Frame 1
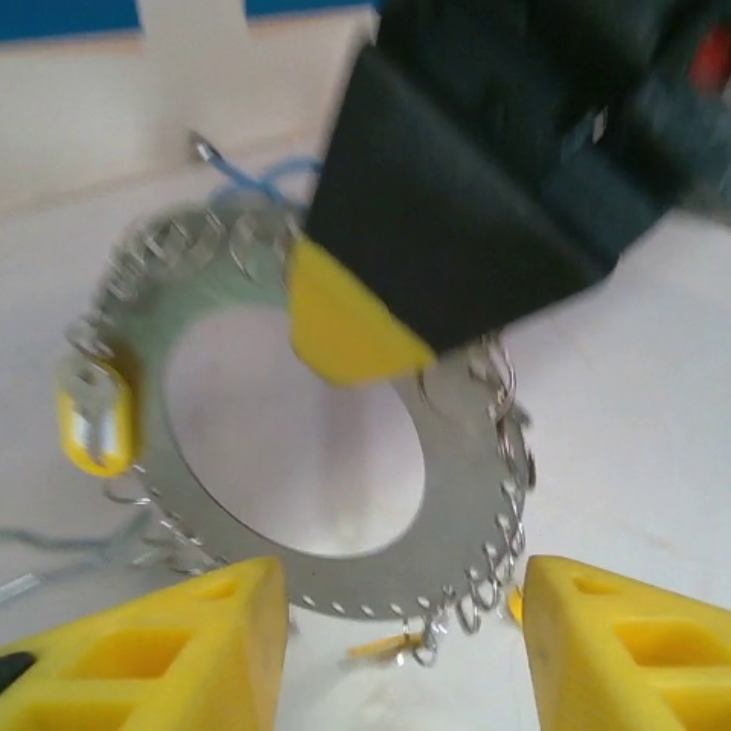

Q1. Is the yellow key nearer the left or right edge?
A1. left

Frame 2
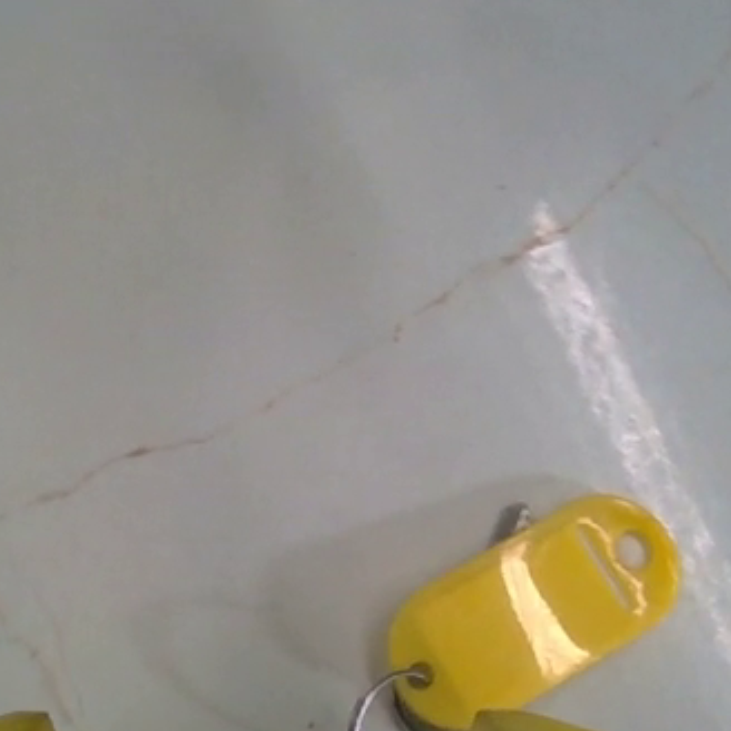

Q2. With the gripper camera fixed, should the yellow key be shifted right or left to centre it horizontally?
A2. left

